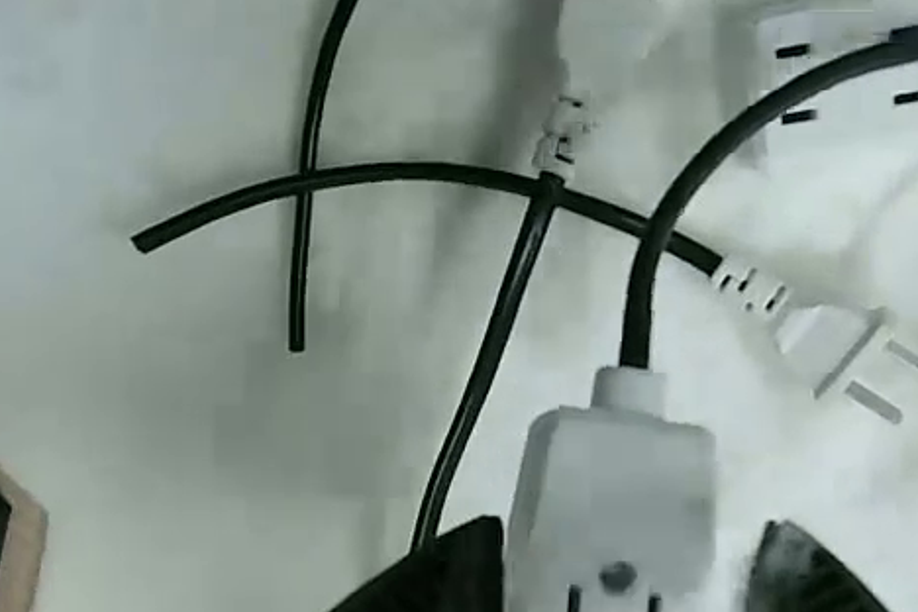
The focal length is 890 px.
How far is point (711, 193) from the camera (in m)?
0.20
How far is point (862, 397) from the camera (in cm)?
21.1
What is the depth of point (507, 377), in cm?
21.0
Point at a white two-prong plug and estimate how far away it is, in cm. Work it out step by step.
Pixel: (840, 348)
Endpoints: (806, 384), (833, 302)
Size in pixels = √((833 − 806)² + (384 − 302)²) = 86 px
Physical size ≈ 2.0 cm
Distance from the camera = focal length × physical size / size in pixels = 890 × 2.0 / 86 = 20.7 cm
